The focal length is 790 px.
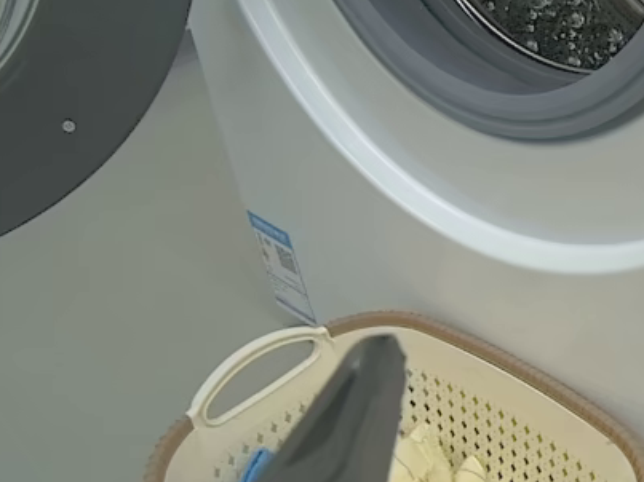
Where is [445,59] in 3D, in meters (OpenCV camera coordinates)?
(0.072, -0.108, 0.473)

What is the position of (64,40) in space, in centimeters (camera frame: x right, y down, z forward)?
(-14.4, -11.8, 52.6)

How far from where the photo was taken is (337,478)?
0.272 ft

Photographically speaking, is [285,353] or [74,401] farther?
[74,401]

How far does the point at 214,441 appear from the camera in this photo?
0.544m

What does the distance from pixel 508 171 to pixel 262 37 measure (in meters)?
0.208

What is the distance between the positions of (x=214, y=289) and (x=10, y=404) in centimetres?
20.6

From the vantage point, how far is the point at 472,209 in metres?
0.512

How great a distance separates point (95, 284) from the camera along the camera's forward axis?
3.059ft

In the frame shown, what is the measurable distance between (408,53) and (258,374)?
24.0 cm

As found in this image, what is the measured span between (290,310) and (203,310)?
0.385 ft

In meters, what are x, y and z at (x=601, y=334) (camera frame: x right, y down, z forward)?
(0.160, 0.055, 0.443)

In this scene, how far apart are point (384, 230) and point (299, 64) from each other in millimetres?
129

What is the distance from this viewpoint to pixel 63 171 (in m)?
0.575

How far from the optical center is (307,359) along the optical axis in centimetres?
57.9

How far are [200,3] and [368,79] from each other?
16.2 cm

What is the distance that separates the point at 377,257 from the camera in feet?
1.983

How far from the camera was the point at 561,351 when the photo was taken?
48.2 centimetres

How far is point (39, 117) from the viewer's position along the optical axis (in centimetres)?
54.5
